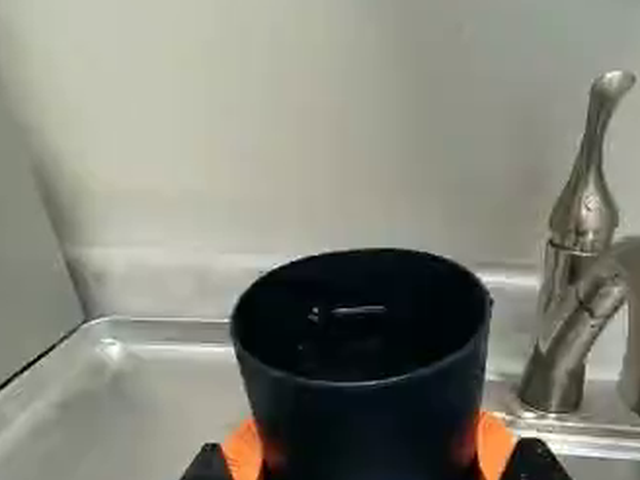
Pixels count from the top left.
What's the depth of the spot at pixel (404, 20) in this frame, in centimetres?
~41.8cm

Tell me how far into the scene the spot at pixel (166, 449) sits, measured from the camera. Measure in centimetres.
~39.2cm

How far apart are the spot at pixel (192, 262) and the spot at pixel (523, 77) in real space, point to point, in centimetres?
~36.6cm

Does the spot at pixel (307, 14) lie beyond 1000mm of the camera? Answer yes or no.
no

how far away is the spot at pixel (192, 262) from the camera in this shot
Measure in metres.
~0.525m

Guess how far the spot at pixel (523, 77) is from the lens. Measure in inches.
~16.0in

